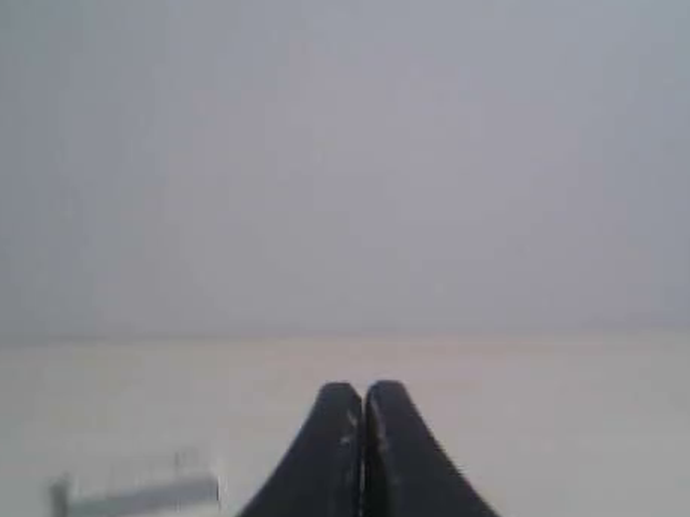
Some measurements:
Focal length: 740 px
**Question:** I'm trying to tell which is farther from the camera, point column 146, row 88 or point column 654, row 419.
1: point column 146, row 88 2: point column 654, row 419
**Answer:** 1

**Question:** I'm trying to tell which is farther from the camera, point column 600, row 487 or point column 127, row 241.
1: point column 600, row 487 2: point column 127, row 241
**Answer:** 2

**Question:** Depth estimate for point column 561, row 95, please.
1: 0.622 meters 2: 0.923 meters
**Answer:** 1

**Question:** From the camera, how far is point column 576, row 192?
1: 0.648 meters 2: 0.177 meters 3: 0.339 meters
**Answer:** 1

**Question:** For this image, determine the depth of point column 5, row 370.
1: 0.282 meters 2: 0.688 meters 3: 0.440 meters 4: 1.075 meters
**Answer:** 2

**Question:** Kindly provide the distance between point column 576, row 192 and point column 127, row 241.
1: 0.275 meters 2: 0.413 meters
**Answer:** 2

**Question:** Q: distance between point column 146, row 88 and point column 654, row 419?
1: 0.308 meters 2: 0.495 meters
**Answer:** 2

